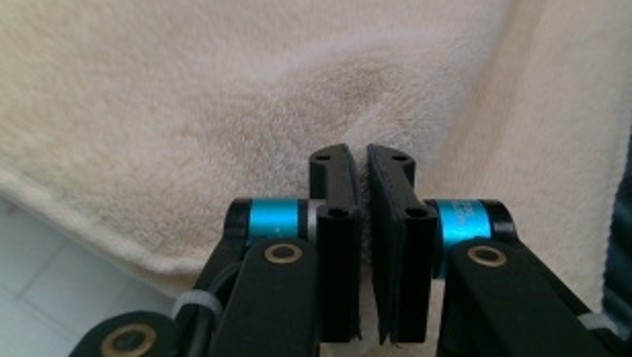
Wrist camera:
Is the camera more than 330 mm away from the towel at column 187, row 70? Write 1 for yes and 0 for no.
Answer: 0
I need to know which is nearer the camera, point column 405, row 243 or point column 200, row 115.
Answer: point column 405, row 243
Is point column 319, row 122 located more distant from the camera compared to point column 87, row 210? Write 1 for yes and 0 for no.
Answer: 1
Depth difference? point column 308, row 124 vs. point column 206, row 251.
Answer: approximately 28 mm
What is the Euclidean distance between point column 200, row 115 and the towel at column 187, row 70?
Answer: approximately 21 mm
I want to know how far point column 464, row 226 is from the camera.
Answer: approximately 82 mm
